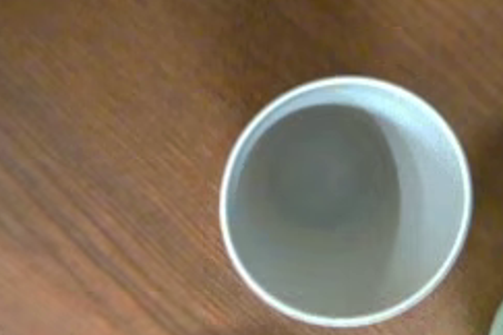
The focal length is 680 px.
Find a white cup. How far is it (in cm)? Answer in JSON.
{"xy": [346, 189], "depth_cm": 29.1}
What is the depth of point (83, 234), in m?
0.28
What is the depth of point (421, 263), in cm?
22.2
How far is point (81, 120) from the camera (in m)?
0.28
